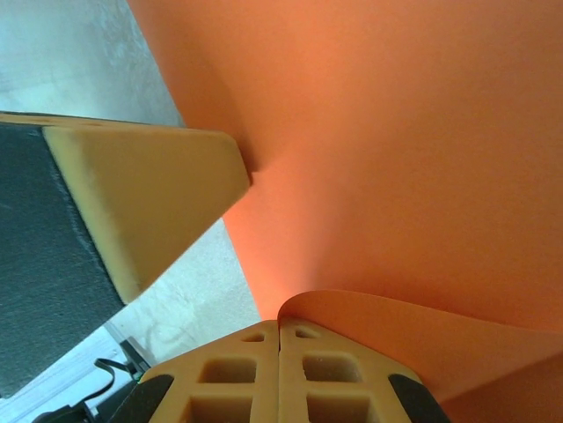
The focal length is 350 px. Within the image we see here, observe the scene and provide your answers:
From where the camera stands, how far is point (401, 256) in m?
0.067

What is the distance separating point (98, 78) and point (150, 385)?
13.2cm

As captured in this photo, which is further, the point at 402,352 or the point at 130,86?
the point at 130,86

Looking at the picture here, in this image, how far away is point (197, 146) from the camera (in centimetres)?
7.6

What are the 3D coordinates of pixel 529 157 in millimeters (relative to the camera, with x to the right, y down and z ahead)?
(33, -7, 45)

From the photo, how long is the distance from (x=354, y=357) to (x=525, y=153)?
4.8cm

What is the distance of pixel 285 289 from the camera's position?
10.6 cm

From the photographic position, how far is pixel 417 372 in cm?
6.8

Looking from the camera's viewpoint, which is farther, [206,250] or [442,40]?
[206,250]

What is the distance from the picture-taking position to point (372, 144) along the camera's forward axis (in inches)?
2.45

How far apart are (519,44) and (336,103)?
2.9cm

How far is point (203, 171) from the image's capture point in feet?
0.254

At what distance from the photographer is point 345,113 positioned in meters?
0.064

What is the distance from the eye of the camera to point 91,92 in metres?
0.158

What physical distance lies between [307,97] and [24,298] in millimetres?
65

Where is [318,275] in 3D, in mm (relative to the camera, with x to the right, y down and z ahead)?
(10, 17, 91)

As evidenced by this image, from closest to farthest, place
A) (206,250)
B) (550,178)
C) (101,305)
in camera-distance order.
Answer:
(550,178), (101,305), (206,250)

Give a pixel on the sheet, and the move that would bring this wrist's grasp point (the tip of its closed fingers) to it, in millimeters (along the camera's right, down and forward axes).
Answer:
(396, 159), offset (20, -43, -34)
